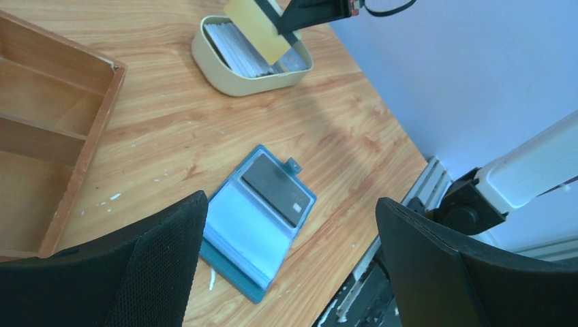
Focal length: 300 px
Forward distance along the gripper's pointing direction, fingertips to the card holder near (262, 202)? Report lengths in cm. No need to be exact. Around 10 centimetres forward.
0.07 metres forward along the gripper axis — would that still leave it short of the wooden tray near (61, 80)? yes
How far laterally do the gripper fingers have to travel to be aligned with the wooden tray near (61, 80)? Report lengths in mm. My estimate is 212 millimetres to the left.
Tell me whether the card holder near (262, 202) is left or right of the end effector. For the card holder near (262, 202), it's left.
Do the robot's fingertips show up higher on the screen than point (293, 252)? Yes.
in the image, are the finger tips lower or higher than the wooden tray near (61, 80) In the image, the finger tips appear lower than the wooden tray near (61, 80).
